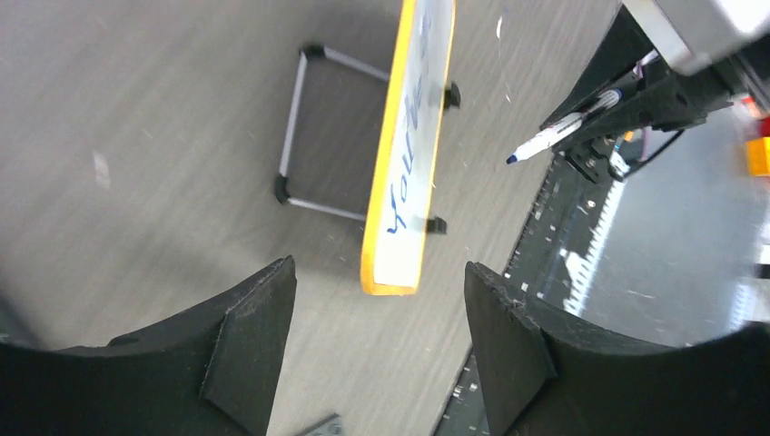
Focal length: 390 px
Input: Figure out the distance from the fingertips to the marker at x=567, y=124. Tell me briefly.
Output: The Euclidean distance from the gripper fingertips to the marker at x=567, y=124 is 158 mm.
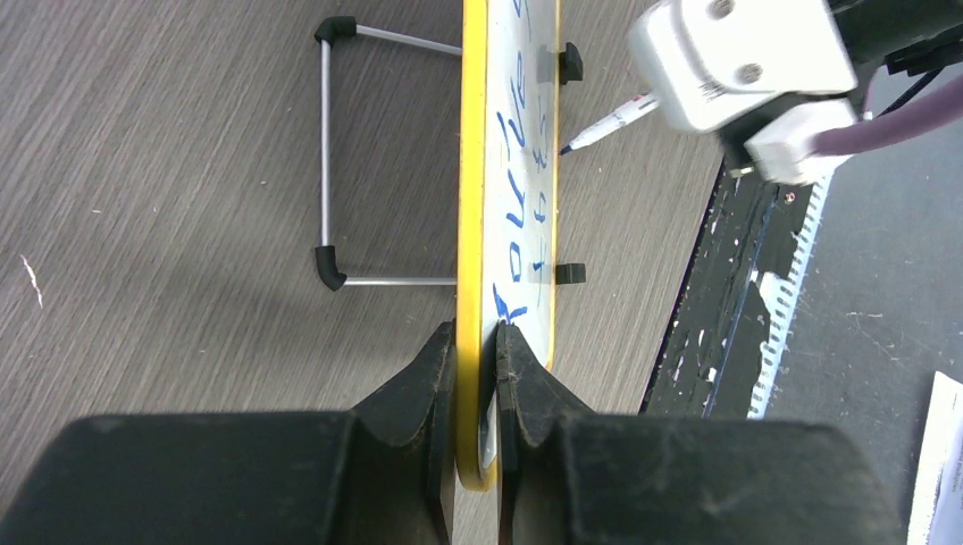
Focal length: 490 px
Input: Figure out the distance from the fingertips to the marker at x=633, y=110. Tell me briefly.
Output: The Euclidean distance from the gripper fingertips to the marker at x=633, y=110 is 160 mm.
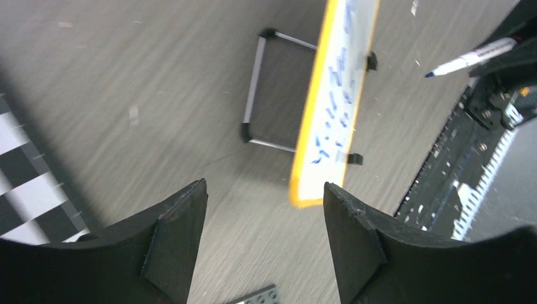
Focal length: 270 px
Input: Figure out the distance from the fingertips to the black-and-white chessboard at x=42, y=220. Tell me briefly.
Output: The Euclidean distance from the gripper fingertips to the black-and-white chessboard at x=42, y=220 is 272 mm.
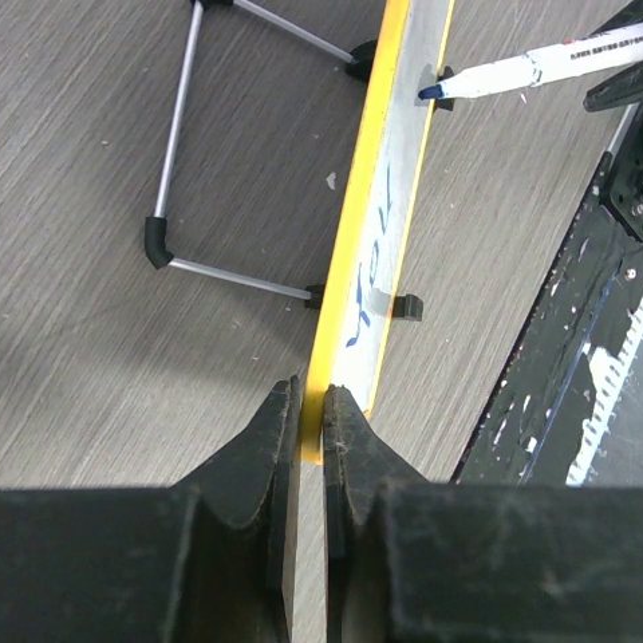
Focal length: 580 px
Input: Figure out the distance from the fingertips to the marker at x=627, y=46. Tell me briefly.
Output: The Euclidean distance from the gripper fingertips to the marker at x=627, y=46 is 137 mm.
